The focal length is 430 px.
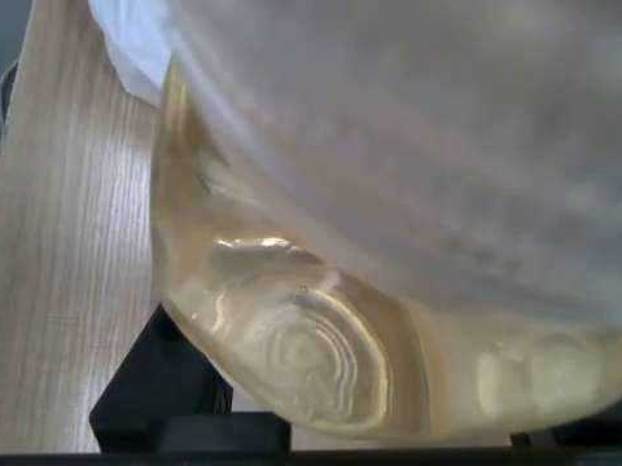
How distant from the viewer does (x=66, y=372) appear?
8.58 inches

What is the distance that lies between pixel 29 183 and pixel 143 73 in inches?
3.59

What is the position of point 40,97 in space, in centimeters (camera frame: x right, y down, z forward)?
(-15.6, -7.8, 24.3)

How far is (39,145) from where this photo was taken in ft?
0.775

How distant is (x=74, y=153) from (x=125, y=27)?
0.259ft

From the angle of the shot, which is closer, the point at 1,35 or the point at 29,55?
the point at 29,55

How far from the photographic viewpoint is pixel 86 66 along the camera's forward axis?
26.4cm

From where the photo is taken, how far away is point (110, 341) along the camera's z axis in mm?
234

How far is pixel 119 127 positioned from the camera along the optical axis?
0.879ft

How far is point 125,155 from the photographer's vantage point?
265mm

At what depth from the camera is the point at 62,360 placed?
0.218m

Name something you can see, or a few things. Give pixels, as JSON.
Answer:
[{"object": "liquid-filled bottle", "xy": [421, 259]}]

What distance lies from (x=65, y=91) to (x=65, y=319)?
135mm

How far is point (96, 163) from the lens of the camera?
25.3 cm

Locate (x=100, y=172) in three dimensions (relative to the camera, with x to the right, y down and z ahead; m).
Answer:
(-0.126, -0.036, 0.253)

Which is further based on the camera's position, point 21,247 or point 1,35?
point 1,35

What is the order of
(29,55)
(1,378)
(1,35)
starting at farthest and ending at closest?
(1,35)
(29,55)
(1,378)

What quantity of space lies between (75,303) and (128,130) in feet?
0.372
